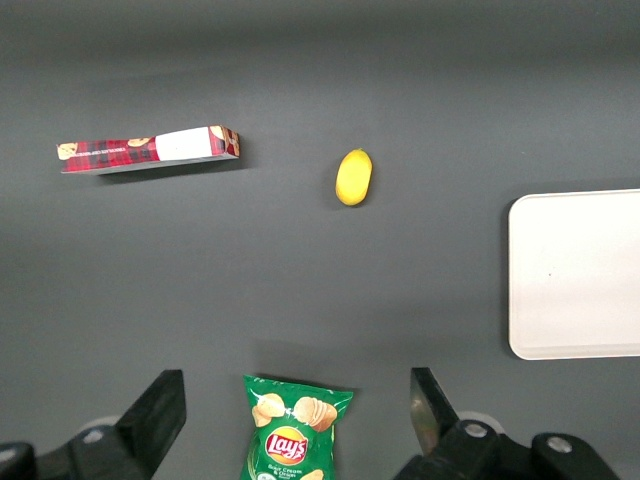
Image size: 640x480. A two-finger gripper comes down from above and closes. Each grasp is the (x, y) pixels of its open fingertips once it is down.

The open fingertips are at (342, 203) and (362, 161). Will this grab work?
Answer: No

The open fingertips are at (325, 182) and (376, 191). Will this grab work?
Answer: Yes

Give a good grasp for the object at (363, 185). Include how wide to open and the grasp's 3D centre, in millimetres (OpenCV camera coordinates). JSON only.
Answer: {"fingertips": [[331, 173], [374, 183]], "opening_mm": 67, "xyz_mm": [47, -104, 601]}

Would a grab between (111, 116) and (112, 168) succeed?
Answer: No

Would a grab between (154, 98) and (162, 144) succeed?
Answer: No

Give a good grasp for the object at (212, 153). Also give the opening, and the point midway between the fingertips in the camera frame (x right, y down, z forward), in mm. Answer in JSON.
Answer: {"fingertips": [[148, 134], [154, 173]], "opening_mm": 56, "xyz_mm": [-250, -133, 562]}

